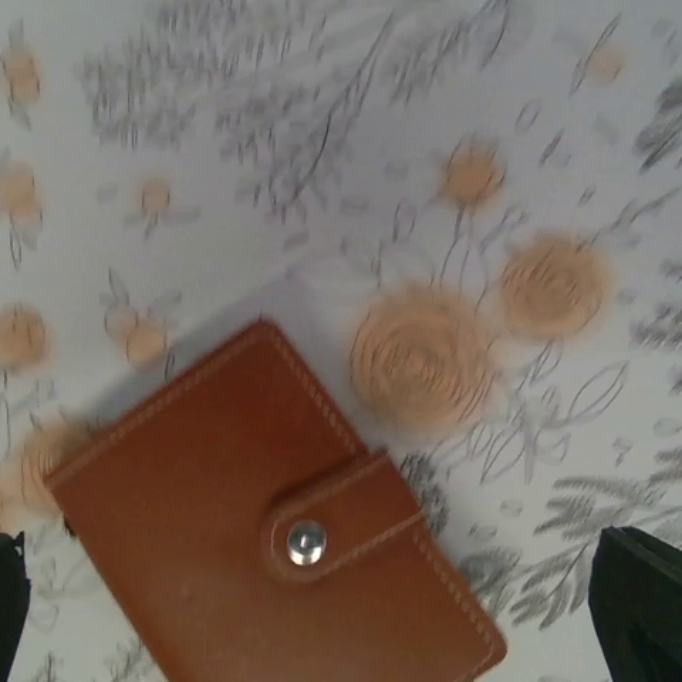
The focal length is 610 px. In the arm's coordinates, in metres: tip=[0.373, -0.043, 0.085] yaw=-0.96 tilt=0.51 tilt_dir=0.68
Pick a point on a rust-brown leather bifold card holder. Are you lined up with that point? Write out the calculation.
Rust-brown leather bifold card holder: pixel (246, 519)
Going straight down, the gripper lands at: (327, 496)
Offset right in the picture ≈ -0.022 m
Offset up in the picture ≈ -0.007 m
Picture right, in the arm's axes = (cos(yaw), sin(yaw)) = (cos(-0.96), sin(-0.96)) = (0.574, -0.819)
Picture up, in the arm's axes = (-sin(yaw), cos(yaw)) = (0.819, 0.574)
Move = offset right × picture right + offset up × picture up = -0.022 × (0.574, -0.819) + (-0.007) × (0.819, 0.574) = (-0.018, 0.014) m
New position = tip + move = (0.373, -0.043) + (-0.018, 0.014) = (0.355, -0.029) m
Distance to move = √((-0.018)² + 0.014²) = 0.023 m
Lined up (within 0.02 m)? 0.023 ≥ 0.02, so no
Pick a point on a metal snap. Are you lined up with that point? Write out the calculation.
Metal snap: pixel (309, 536)
Going straight down, the gripper lands at: (327, 496)
Offset right in the picture ≈ -0.005 m
Offset up in the picture ≈ -0.010 m
Picture right, in the arm's axes = (cos(yaw), sin(yaw)) = (cos(-0.96), sin(-0.96)) = (0.574, -0.819)
Picture up, in the arm's axes = (-sin(yaw), cos(yaw)) = (0.819, 0.574)
Move = offset right × picture right + offset up × picture up = -0.005 × (0.574, -0.819) + (-0.010) × (0.819, 0.574) = (-0.011, -0.002) m
New position = tip + move = (0.373, -0.043) + (-0.011, -0.002) = (0.362, -0.045) m
Distance to move = √((-0.011)² + (-0.002)²) = 0.011 m
Lined up (within 0.02 m)? 0.011 < 0.02, so yes
